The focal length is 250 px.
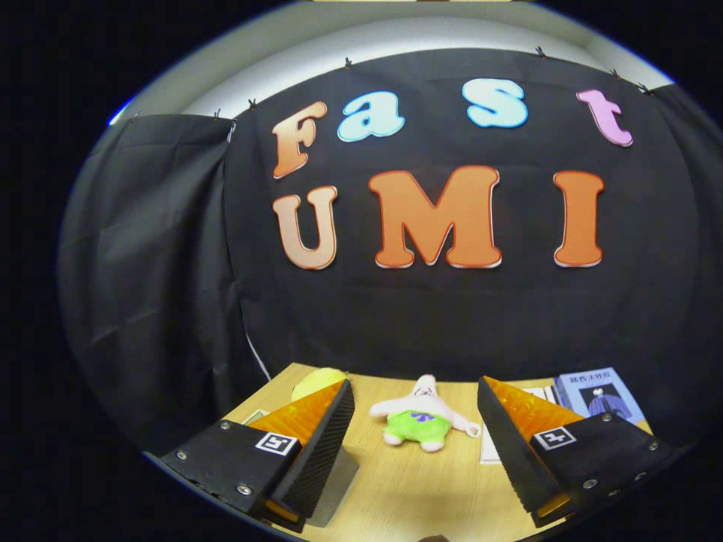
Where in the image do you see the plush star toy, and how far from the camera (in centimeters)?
(419, 423), 38.7 centimeters

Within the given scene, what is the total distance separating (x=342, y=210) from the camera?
2.497 feet

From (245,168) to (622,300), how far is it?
1524 millimetres

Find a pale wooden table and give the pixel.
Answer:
[422, 497]

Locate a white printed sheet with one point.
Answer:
(489, 446)

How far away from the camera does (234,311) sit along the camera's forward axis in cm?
98.1

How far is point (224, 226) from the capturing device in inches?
39.00

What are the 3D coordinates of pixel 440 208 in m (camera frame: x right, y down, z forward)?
(0.206, -0.195, 0.623)

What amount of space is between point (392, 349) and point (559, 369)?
1.871 ft

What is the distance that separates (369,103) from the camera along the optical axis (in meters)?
0.651

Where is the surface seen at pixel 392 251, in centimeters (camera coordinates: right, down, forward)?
(8.7, -6.7, 71.0)

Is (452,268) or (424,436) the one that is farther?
(452,268)

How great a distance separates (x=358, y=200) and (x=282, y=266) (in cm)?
41.8

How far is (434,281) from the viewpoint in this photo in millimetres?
674

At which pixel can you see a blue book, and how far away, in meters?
(599,395), 0.261 meters

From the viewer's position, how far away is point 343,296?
822 mm

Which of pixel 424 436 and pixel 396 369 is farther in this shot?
pixel 396 369

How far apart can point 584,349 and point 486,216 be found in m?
0.572

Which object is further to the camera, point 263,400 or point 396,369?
point 396,369

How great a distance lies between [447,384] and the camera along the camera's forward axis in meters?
0.613

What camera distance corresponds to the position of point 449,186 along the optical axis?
0.599 m
